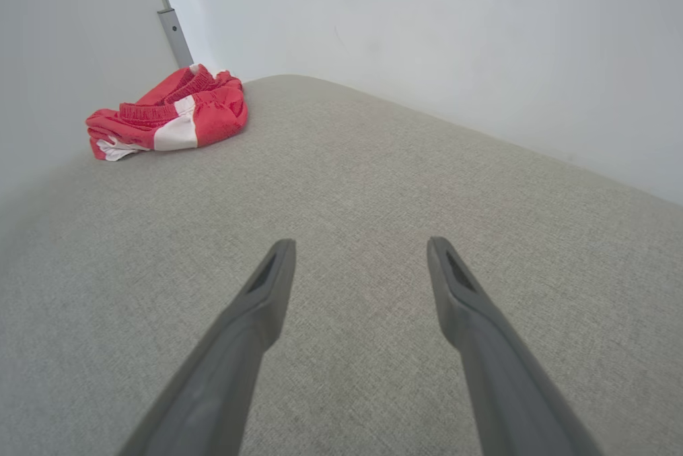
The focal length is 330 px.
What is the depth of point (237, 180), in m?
0.306
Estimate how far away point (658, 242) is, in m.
0.237
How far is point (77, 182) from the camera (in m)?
0.345
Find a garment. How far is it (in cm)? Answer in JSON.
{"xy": [188, 114], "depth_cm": 36.5}
